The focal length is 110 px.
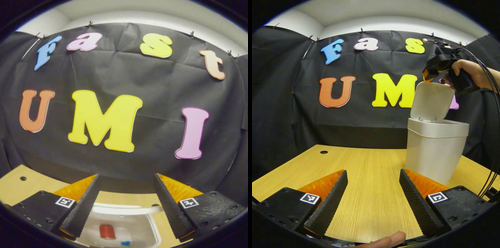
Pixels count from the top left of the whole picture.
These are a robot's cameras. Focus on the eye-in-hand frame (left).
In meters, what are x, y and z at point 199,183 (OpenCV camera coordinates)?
(0.495, 0.444, 0.499)

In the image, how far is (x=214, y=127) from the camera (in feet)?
1.495

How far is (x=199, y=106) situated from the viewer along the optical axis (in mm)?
459

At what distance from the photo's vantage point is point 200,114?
45.4cm

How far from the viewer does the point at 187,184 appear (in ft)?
1.702

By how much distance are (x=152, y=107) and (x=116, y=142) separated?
253 mm

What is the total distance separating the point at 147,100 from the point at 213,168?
25.51 inches

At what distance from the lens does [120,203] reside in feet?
1.597

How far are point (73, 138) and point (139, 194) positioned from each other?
58.0 cm

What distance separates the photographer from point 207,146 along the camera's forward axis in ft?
1.555

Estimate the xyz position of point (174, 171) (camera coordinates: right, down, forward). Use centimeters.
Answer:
(27.2, 29.3, 50.4)

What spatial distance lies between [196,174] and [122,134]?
54.2 centimetres

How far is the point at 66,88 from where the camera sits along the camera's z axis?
0.500 meters

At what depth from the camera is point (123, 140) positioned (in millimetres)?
509

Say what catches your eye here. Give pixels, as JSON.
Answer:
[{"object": "small blue scrap", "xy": [126, 243]}, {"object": "red pop can", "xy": [107, 231]}]

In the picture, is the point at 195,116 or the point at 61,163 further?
the point at 61,163

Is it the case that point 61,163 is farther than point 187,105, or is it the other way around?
point 61,163
